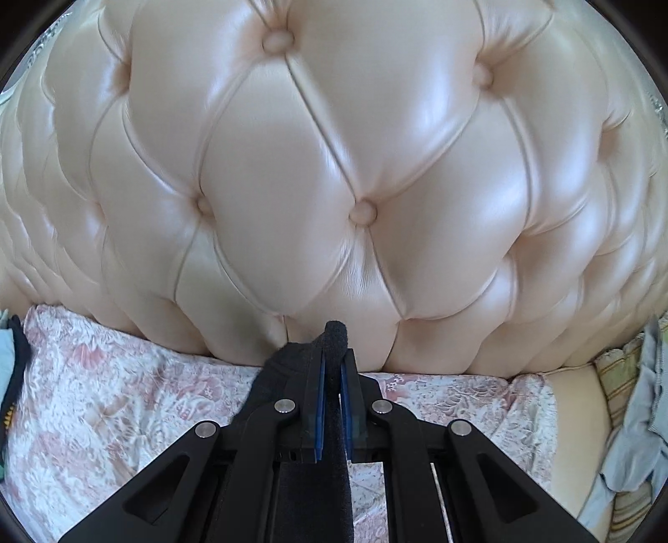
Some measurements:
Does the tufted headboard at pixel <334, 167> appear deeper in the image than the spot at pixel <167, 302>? No
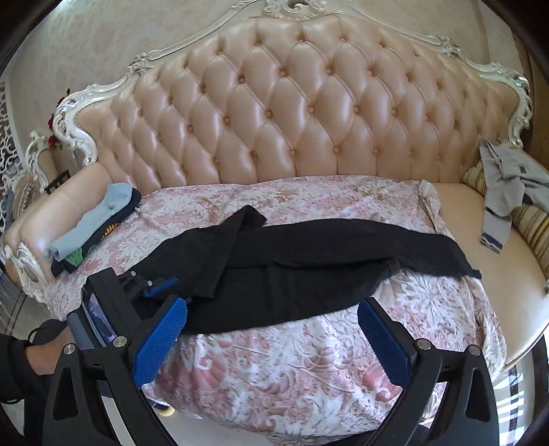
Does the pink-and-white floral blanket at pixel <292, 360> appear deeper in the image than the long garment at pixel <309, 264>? No
